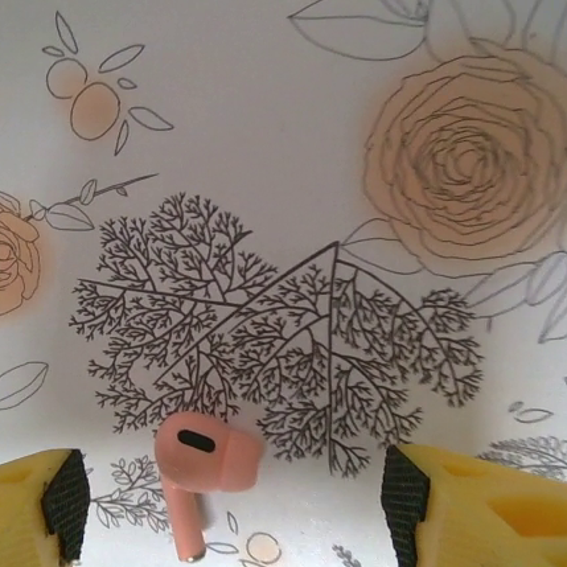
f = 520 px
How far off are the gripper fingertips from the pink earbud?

9 mm

